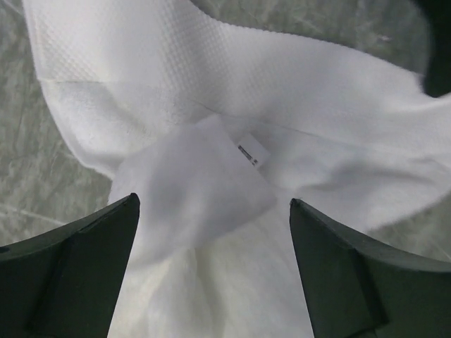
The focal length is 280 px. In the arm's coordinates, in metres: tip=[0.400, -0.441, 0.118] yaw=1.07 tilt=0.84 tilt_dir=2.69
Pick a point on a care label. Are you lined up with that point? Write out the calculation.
Care label: pixel (254, 151)
Where the gripper would land if lowered vertically: (223, 189)
Error right in the picture ≈ 0.027 m
Error up in the picture ≈ 0.031 m
Picture right, in the arm's axes = (cos(yaw), sin(yaw)) = (cos(1.07), sin(1.07)) = (0.480, 0.877)
Picture up, in the arm's axes = (-sin(yaw), cos(yaw)) = (-0.877, 0.480)
Move = error right × picture right + error up × picture up = 0.027 × (0.480, 0.877) + 0.031 × (-0.877, 0.480) = (-0.014, 0.039) m
Target = tip + move = (0.400, -0.441) + (-0.014, 0.039) = (0.386, -0.402) m
Length of the move = √((-0.014)² + 0.039²) = 0.041 m
Lined up (within 0.02 m)? 0.041 ≥ 0.02, so no
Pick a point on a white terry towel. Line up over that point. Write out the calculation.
White terry towel: pixel (356, 140)
Where the gripper would land if lowered vertically: (223, 189)
Error right in the picture ≈ 0.111 m
Error up in the picture ≈ 0.040 m
Picture right, in the arm's axes = (cos(yaw), sin(yaw)) = (cos(1.07), sin(1.07)) = (0.480, 0.877)
Picture up, in the arm's axes = (-sin(yaw), cos(yaw)) = (-0.877, 0.480)
Move = error right × picture right + error up × picture up = 0.111 × (0.480, 0.877) + 0.040 × (-0.877, 0.480) = (0.018, 0.117) m
Target = tip + move = (0.400, -0.441) + (0.018, 0.117) = (0.418, -0.324) m
Length of the move = √(0.018² + 0.117²) = 0.118 m
Lined up already (within 0.02 m)? 0.118 ≥ 0.02, so no
